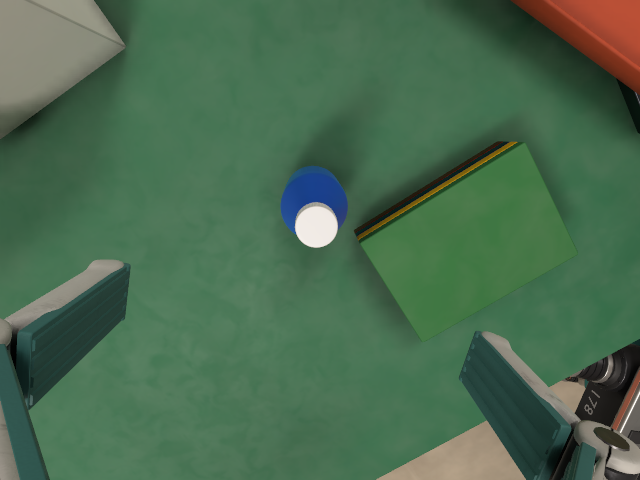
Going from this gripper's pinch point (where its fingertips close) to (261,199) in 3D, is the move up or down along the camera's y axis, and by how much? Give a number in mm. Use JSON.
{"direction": "up", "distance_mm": 79}

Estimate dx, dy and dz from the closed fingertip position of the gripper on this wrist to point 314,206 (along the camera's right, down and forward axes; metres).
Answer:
(0.003, -0.058, 0.105)

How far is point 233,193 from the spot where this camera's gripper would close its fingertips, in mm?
287

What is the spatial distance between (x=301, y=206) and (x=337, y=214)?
0.032 m

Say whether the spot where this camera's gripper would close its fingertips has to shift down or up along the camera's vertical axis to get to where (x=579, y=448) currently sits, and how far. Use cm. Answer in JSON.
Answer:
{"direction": "down", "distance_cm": 2.2}

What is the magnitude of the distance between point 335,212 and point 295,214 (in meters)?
0.031

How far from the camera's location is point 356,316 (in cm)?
47.1

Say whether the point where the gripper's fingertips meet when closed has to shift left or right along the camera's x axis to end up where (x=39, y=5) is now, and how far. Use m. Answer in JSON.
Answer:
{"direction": "left", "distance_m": 0.177}

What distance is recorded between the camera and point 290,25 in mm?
389

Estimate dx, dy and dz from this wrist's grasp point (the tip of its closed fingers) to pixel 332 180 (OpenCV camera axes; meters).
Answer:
(0.017, -0.086, 0.174)

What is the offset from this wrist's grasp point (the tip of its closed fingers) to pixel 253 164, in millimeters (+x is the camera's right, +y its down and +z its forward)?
(-63, -115, 253)

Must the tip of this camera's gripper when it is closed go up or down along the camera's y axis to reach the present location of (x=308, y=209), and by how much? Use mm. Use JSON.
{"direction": "up", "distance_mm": 56}

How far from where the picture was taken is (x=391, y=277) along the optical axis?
0.400m

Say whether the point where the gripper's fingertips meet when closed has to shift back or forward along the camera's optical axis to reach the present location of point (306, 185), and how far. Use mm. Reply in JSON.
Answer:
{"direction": "forward", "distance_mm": 158}

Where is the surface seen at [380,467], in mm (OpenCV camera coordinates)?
(80, 300, 528)

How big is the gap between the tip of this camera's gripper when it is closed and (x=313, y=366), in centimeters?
33.9

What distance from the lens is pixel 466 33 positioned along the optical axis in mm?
396

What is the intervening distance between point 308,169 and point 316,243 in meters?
0.123

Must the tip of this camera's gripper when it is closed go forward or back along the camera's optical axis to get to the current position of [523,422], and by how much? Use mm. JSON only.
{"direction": "back", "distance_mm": 38}

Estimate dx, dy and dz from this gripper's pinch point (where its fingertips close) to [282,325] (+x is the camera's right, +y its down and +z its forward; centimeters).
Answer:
(-3.7, 6.5, 30.2)
